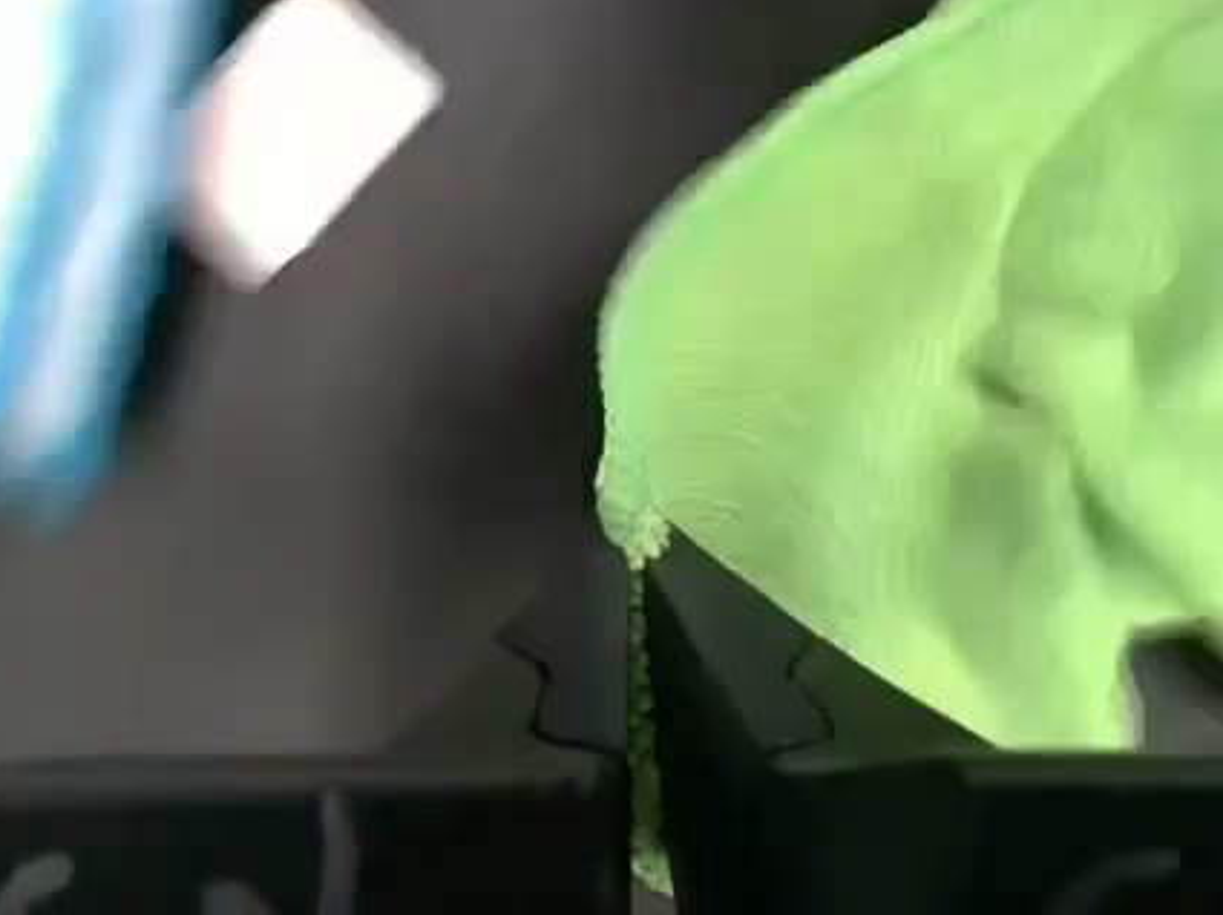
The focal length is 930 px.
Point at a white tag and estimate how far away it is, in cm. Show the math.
Pixel: (320, 93)
Opposite edges: (190, 237), (379, 24)
Apparent size = sqrt((379 - 190)^2 + (237 - 24)^2) = 285 px
True size ≈ 5.7 cm
Depth = focal length * true size / apparent size = 930 * 5.7 / 285 = 18.6 cm
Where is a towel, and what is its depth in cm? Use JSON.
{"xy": [1031, 326], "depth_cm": 16.7}
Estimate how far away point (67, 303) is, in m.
0.159
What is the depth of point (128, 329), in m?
0.182
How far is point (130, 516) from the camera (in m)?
0.184
